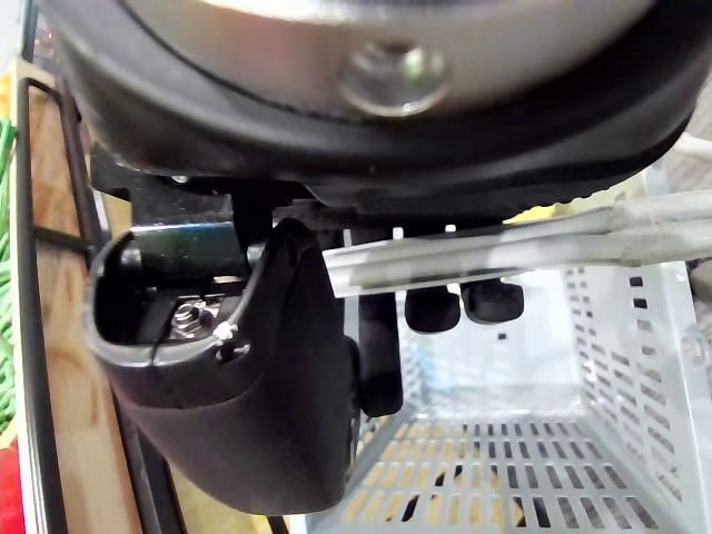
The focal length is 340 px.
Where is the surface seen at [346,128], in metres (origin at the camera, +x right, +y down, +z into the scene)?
(-0.002, -0.021, 0.050)

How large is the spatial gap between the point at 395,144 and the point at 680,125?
5.3 cm

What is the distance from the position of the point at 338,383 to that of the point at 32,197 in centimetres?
47.4

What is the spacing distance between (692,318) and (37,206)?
0.57 meters

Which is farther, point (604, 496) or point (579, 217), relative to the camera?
point (604, 496)

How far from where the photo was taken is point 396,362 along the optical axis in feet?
0.40

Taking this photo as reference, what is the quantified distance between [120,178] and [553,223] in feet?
0.33

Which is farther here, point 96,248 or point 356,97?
point 96,248

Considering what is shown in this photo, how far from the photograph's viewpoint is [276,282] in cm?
6.1

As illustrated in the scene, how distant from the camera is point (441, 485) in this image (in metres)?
0.24

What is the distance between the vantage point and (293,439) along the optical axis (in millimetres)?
65

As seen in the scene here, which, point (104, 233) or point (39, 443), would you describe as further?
point (104, 233)

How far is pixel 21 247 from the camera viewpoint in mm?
323

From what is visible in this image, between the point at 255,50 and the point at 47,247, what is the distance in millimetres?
428

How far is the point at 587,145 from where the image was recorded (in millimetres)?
55

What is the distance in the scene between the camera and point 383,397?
0.12 m

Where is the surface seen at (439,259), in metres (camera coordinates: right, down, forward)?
(0.022, -0.004, 0.098)

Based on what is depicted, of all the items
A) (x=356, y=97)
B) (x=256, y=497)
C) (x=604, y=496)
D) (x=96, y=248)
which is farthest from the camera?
(x=96, y=248)

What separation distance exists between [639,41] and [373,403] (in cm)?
11.2

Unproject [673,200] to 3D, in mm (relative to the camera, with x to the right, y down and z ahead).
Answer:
(80, -19, 85)

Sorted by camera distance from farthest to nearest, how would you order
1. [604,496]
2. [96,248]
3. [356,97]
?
[96,248] → [604,496] → [356,97]

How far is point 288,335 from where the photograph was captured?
63mm

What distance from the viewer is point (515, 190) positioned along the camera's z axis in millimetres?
68
